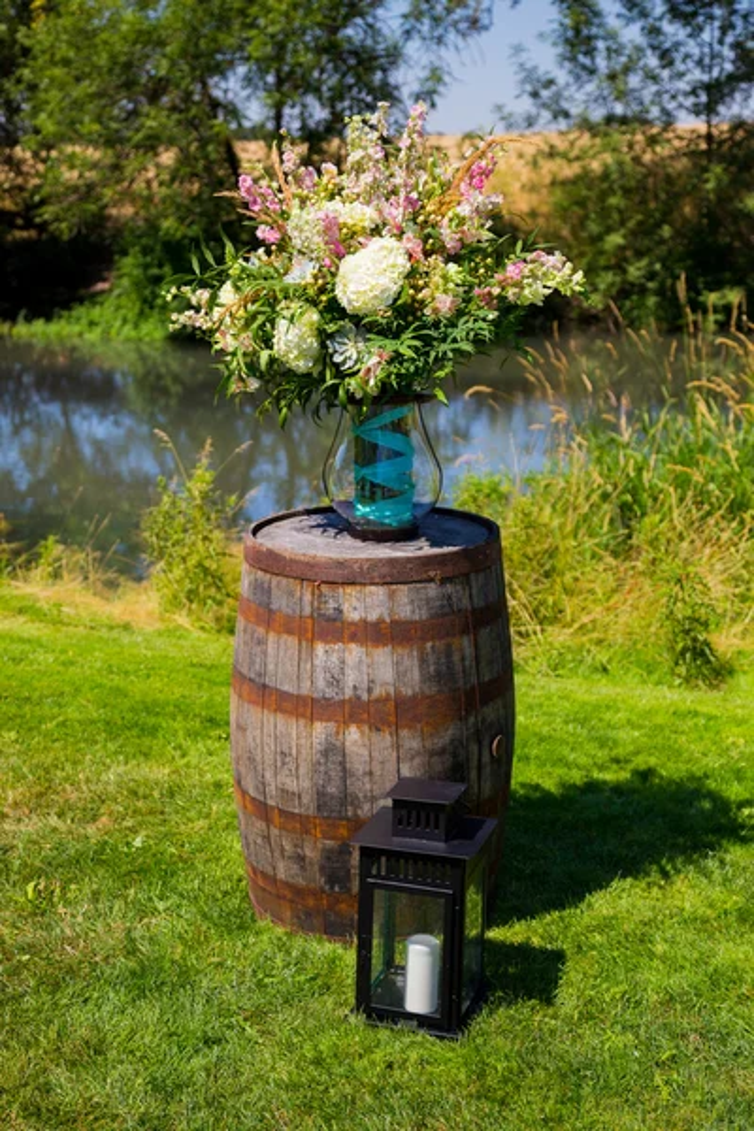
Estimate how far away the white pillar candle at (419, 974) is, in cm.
365.8
